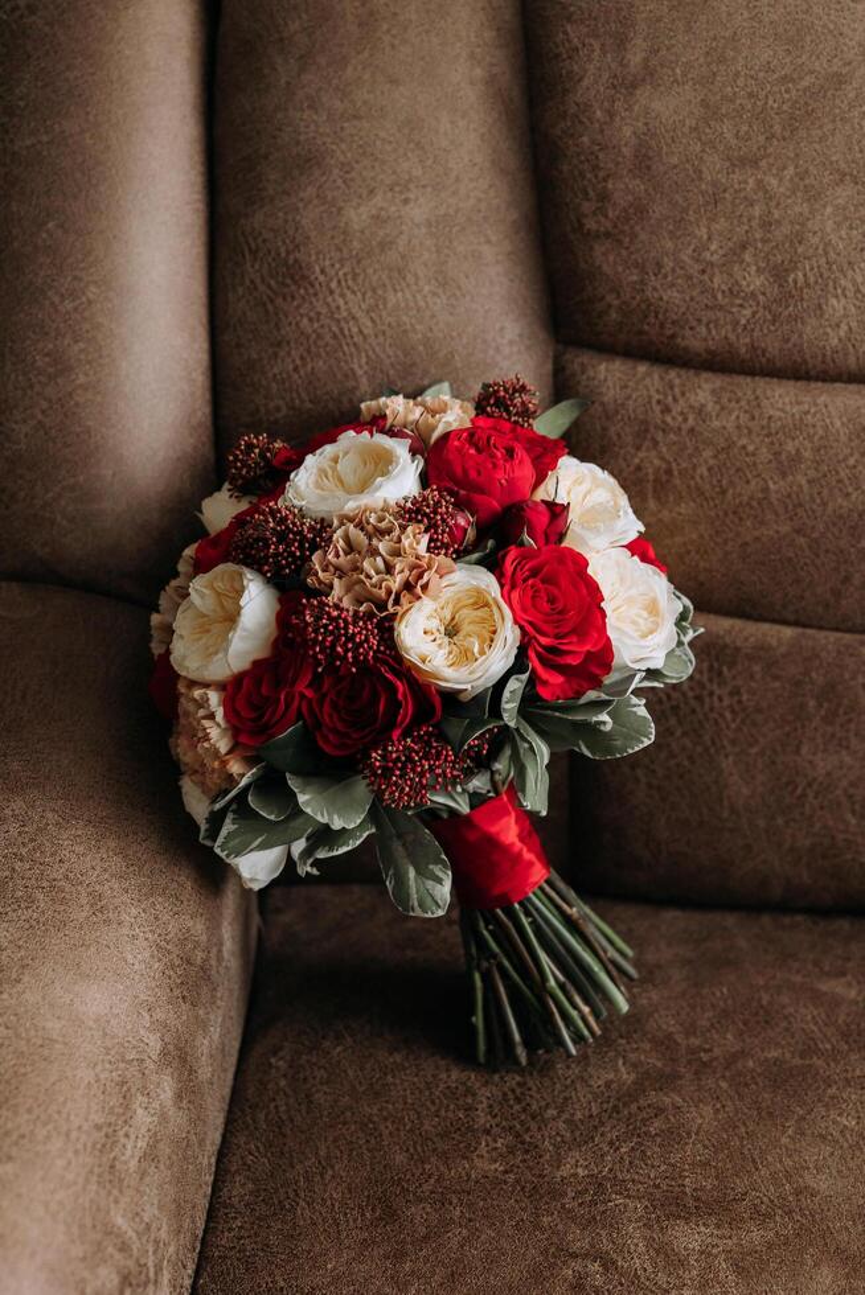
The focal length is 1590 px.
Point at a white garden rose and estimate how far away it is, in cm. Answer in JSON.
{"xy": [353, 475], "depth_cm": 82.9}
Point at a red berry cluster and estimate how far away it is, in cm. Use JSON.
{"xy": [419, 767], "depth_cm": 76.8}
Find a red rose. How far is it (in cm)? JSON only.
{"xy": [557, 619], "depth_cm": 77.9}
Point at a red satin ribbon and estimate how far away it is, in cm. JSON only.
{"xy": [492, 852], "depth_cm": 85.9}
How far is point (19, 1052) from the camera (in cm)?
70.8
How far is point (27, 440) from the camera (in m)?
0.956
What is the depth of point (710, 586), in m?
0.991
